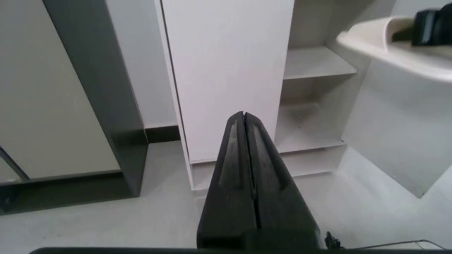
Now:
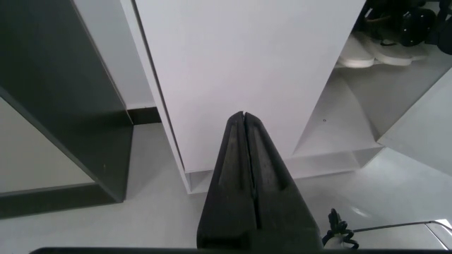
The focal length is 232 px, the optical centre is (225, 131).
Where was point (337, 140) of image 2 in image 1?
[309, 140]
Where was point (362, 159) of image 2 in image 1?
[334, 158]
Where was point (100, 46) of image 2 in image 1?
[131, 76]
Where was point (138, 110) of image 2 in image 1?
[153, 129]
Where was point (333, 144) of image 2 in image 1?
[306, 142]
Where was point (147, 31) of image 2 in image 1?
[171, 44]
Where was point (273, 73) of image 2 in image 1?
[245, 73]
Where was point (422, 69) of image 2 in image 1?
[354, 78]
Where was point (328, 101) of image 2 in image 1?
[302, 115]
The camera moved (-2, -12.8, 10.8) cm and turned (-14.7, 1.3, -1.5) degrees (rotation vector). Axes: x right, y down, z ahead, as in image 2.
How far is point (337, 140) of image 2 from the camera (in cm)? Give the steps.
Match in image 1: (309, 140)
Lens distortion: small
Corrected for the turn = (309, 140) rotated by (14.7, -1.3, 1.5) degrees = (305, 82)
Shift in y = 82 - 140 = -58 px
Pixels from centre = 82 - 131 = -49 px
Depth = (focal length * move down - pixels from centre * move ahead) / shift = (232 * (-12.8) - (-49) * 10.8) / (-58) = (-2969.6 - (-529.2)) / (-58) = -2440.4 / (-58) = 42.1 cm
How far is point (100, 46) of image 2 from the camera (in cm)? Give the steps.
Match in image 1: (131, 76)
Lens distortion: small
Corrected for the turn = (131, 76) rotated by (14.7, -1.3, 1.5) degrees = (117, 4)
Shift in y = 4 - 46 = -42 px
Pixels from centre = 4 - 131 = -127 px
Depth = (focal length * move down - pixels from centre * move ahead) / shift = (232 * (-12.8) - (-127) * 10.8) / (-42) = (-2969.6 - (-1371.6)) / (-42) = -1598 / (-42) = 38.0 cm
